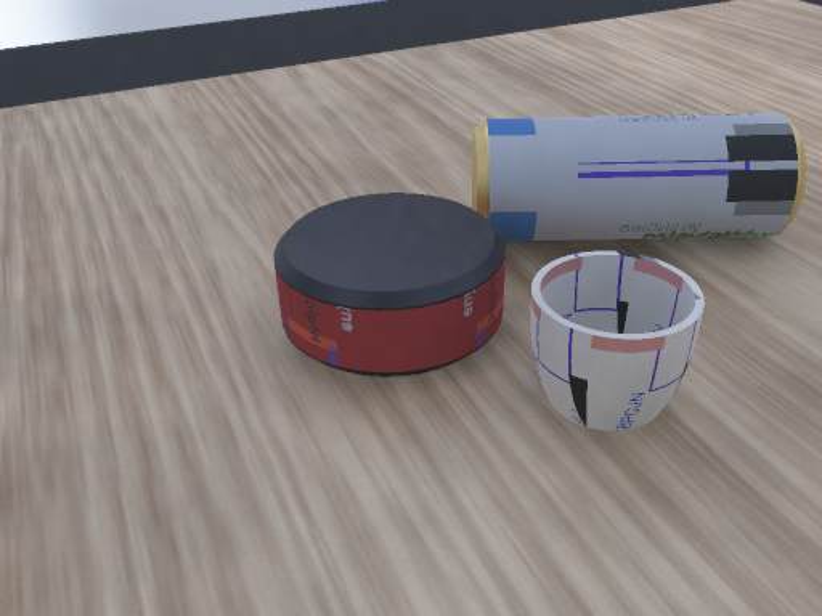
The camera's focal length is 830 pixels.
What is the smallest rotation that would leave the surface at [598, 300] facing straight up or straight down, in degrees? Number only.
83
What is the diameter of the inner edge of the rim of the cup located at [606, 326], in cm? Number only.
4.7
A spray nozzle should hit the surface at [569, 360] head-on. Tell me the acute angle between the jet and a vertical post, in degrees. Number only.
86
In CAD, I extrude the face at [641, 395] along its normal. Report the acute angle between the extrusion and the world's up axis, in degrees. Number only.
80
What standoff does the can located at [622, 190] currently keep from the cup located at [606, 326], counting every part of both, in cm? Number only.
6.4
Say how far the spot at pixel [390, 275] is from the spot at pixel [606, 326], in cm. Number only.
7.7
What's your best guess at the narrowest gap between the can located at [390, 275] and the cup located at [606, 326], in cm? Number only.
1.9
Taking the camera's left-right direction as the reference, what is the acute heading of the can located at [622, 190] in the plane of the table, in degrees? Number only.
1
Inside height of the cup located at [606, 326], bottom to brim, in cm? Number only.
3.2
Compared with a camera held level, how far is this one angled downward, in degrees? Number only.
32
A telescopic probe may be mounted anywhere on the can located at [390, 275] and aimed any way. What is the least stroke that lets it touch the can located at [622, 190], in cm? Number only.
1.4
